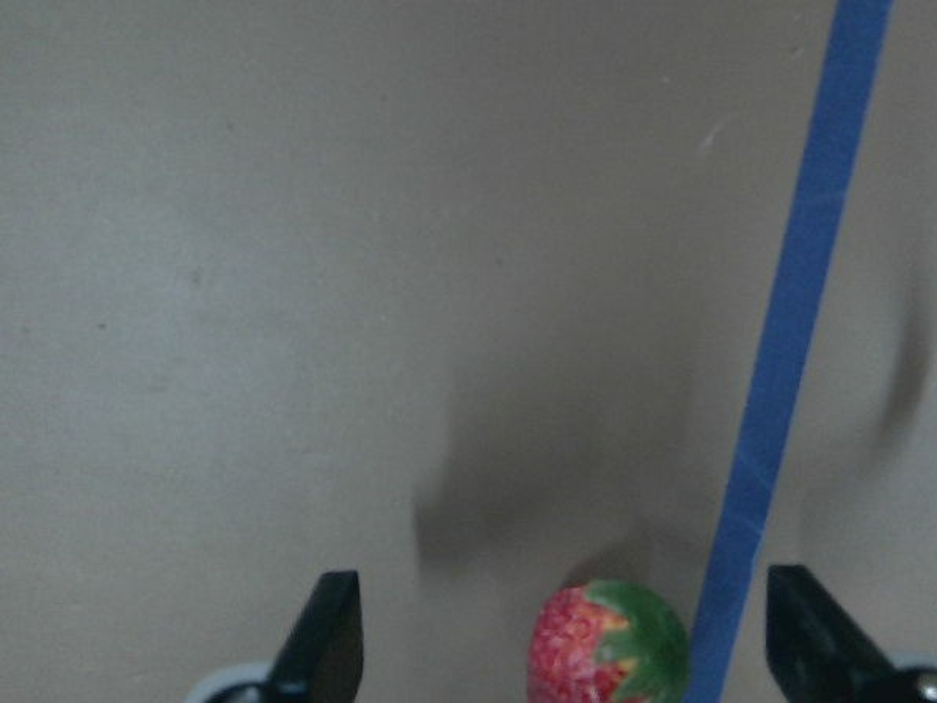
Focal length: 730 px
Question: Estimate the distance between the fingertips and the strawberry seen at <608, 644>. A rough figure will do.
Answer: 2 cm

